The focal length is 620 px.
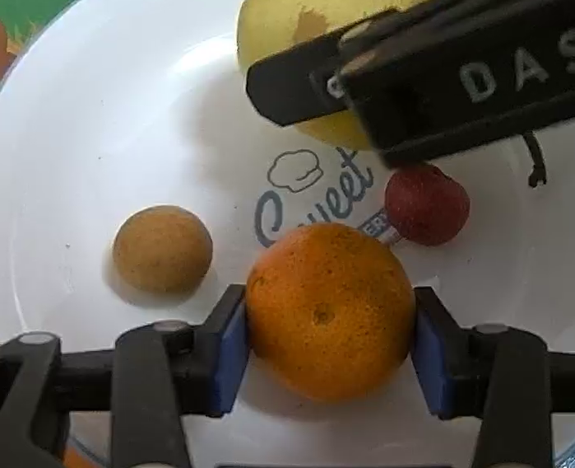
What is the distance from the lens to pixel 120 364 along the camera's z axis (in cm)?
10.0

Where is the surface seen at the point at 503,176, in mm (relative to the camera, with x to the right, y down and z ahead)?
(73, -18, 198)

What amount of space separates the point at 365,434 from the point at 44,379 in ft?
0.31

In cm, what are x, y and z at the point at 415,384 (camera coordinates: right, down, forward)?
(3.5, 4.2, 16.5)

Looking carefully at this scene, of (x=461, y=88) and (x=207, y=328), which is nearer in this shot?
(x=461, y=88)

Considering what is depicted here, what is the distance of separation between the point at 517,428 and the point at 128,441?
0.05m

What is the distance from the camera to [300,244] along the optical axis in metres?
0.15

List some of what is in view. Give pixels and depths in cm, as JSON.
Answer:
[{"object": "small brown round fruit", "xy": [163, 250], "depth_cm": 16.5}, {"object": "small red fruit", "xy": [428, 204], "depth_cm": 17.4}, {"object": "white plate", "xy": [76, 118], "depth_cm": 18.7}]

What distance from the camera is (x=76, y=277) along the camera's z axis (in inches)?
6.67

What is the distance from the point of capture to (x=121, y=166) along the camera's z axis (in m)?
0.19

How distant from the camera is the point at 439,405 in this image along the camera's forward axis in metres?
0.11

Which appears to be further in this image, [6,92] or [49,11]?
[49,11]

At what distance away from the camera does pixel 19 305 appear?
0.15 metres

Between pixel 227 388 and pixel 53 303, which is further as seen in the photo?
pixel 53 303

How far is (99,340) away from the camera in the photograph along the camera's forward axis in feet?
0.52

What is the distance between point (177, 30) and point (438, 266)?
0.402 ft

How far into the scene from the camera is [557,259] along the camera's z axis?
7.01 inches
